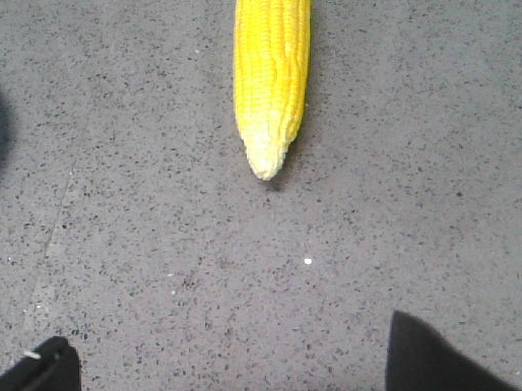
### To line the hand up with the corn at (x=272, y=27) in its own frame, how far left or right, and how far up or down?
right: 2.3cm; up: 8.0cm

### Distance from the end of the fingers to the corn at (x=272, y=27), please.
25.2cm

